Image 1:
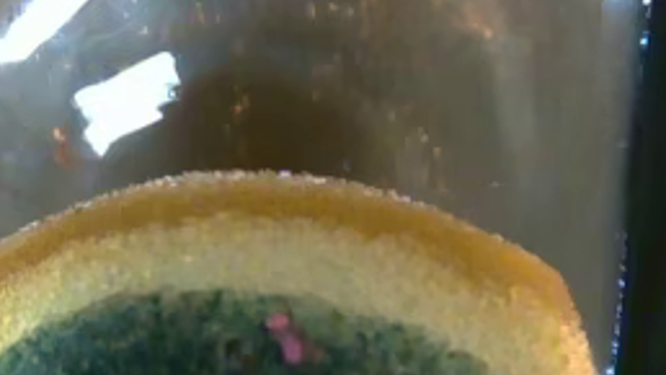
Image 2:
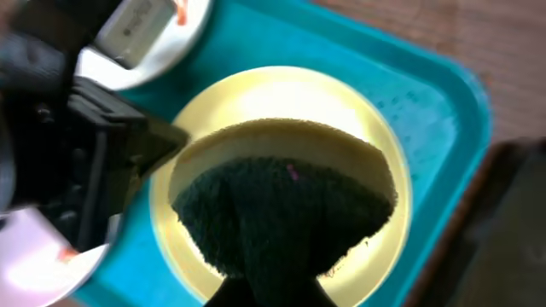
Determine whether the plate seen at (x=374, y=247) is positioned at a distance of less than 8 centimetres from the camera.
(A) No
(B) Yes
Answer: A
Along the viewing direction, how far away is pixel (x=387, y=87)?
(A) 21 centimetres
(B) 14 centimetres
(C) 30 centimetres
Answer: A
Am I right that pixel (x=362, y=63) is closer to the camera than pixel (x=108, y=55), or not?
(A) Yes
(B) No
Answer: B
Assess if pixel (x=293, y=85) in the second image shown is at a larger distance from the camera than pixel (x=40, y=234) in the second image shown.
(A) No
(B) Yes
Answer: A
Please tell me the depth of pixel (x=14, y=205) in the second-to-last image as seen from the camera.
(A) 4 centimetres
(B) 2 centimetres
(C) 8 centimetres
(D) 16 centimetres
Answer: D
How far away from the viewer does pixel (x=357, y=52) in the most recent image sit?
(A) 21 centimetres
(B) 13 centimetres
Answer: A
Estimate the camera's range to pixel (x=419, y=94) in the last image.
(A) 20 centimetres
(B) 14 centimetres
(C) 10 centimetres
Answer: A
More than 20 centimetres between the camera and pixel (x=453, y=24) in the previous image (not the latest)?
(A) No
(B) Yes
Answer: A
